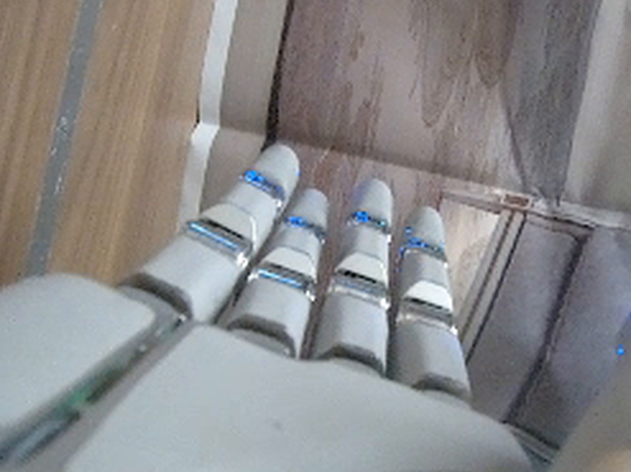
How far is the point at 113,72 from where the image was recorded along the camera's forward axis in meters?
0.308

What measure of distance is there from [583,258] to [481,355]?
11.1 centimetres

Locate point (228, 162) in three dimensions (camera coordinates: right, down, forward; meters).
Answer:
(-0.062, -0.054, 0.464)

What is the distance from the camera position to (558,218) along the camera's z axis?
434 millimetres

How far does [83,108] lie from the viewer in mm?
283

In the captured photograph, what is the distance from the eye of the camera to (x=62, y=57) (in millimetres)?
256

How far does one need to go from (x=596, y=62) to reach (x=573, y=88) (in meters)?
0.025

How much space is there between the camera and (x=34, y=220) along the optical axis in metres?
0.261

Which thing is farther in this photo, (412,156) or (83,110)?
(412,156)

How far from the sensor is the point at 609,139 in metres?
0.418

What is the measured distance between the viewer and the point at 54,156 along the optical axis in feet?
0.873

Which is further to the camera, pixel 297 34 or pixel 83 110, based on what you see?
pixel 297 34

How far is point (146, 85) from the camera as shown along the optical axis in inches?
13.85

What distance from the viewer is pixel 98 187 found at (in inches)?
12.35

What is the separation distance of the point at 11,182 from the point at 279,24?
0.274 m

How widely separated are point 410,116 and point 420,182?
0.051m

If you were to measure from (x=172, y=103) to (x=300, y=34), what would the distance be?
0.393 ft

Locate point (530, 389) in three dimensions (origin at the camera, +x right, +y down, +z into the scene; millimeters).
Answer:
(170, 112, 421)

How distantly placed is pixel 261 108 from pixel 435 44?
0.481 ft

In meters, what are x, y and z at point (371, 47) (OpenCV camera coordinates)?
(0.049, -0.141, 0.453)
